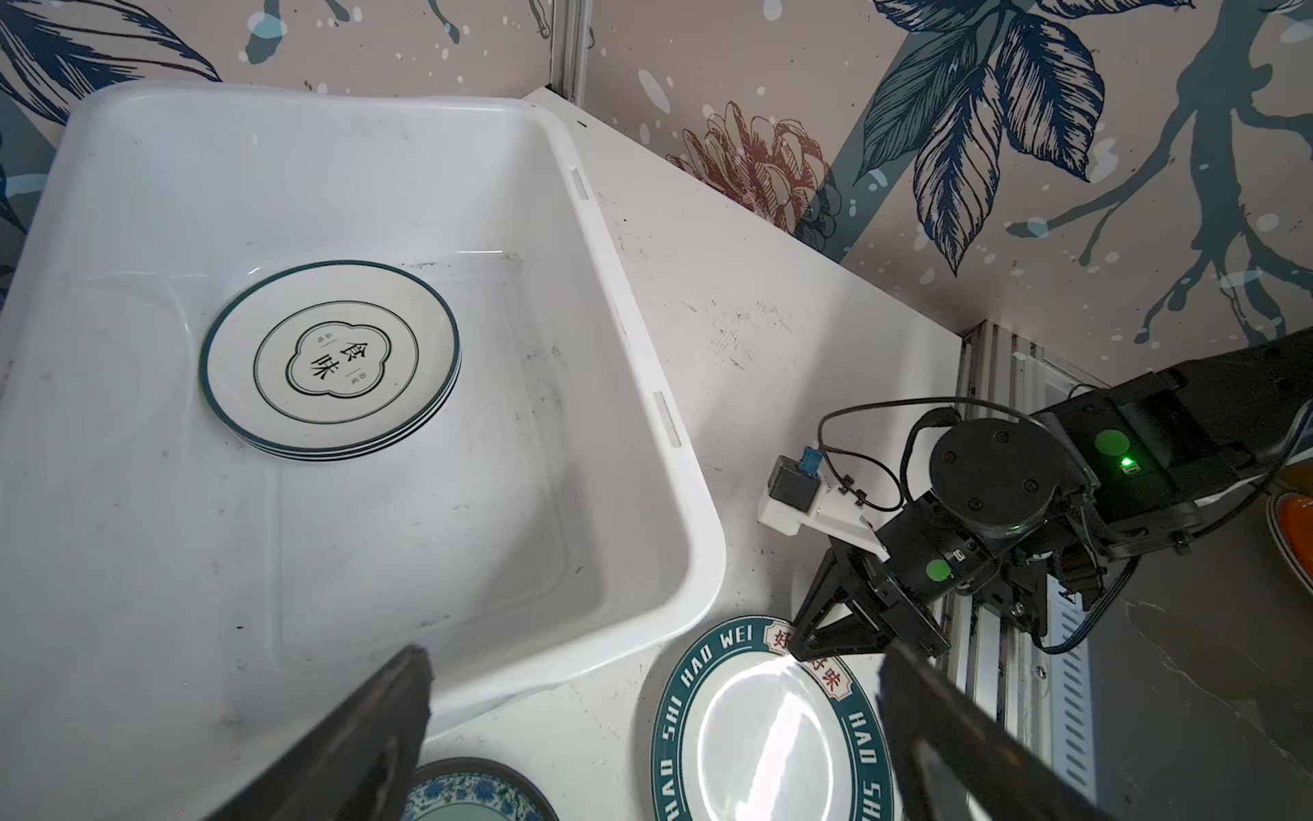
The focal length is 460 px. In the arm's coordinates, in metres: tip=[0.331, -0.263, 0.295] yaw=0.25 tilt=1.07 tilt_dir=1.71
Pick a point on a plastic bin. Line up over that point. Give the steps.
Plastic bin: at (641, 398)
Going straight down, the gripper lands at: (563, 717)
Error right in the image ~ 0.023 m
Error up in the image ~ 0.153 m
Image right, in the arm's axes = (cos(yaw), sin(yaw)) = (cos(0.25), sin(0.25)) = (0.969, 0.247)
Image up, in the arm's axes = (-sin(yaw), cos(yaw)) = (-0.247, 0.969)
Move = error right * image right + error up * image up = 0.023 * (0.969, 0.247) + 0.153 * (-0.247, 0.969) = (-0.016, 0.154) m
Target = tip + move = (0.331, -0.263) + (-0.016, 0.154) = (0.315, -0.109) m
Length of the move = sqrt((-0.016)**2 + 0.154**2) = 0.155 m
Lined up already (within 0.02 m)? 0.155 >= 0.02, so no
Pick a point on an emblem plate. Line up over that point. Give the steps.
Emblem plate: at (329, 360)
Going straight down, the gripper lands at: (563, 717)
Error right in the image ~ -0.219 m
Error up in the image ~ 0.233 m
Image right, in the arm's axes = (cos(yaw), sin(yaw)) = (cos(0.25), sin(0.25)) = (0.969, 0.247)
Image up, in the arm's axes = (-sin(yaw), cos(yaw)) = (-0.247, 0.969)
Move = error right * image right + error up * image up = -0.219 * (0.969, 0.247) + 0.233 * (-0.247, 0.969) = (-0.270, 0.172) m
Target = tip + move = (0.331, -0.263) + (-0.270, 0.172) = (0.061, -0.091) m
Length of the move = sqrt((-0.270)**2 + 0.172**2) = 0.320 m
Lined up already (within 0.02 m)? 0.320 >= 0.02, so no
